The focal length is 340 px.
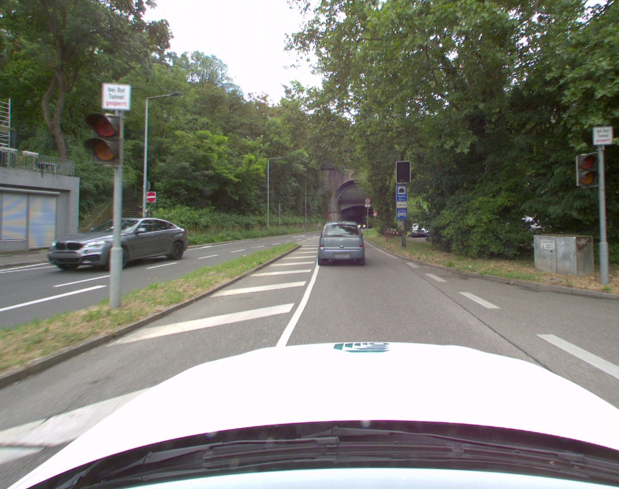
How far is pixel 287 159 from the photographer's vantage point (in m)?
42.0

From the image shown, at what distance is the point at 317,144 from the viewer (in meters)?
23.8

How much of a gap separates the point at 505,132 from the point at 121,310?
11.4 meters

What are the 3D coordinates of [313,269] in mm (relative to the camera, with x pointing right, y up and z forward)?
(197, -781, 11084)

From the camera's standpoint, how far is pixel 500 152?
441 inches

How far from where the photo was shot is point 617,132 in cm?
748

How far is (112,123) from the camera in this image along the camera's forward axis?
5.67m

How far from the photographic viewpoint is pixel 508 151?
436 inches

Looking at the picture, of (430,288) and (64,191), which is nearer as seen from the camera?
(430,288)

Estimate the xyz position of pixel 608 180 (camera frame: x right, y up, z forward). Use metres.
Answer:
(8.28, 1.70, 8.23)

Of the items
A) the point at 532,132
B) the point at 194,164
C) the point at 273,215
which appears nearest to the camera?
the point at 532,132

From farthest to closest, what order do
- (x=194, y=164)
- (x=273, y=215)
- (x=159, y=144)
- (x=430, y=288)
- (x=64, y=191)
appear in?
(x=273, y=215) > (x=159, y=144) > (x=194, y=164) > (x=64, y=191) > (x=430, y=288)

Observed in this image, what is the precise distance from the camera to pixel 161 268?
12236 mm

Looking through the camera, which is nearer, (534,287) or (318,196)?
(534,287)

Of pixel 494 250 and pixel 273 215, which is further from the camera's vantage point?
pixel 273 215

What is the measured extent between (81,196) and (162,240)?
12494 mm

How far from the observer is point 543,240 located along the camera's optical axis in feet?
28.8

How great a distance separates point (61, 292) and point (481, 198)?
12263 mm

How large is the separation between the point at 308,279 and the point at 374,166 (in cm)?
1037

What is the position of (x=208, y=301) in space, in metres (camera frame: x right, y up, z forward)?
(-1.86, -1.05, 6.98)

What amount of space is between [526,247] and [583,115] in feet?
18.7

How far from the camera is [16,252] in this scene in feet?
59.0

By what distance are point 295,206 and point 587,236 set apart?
4705cm
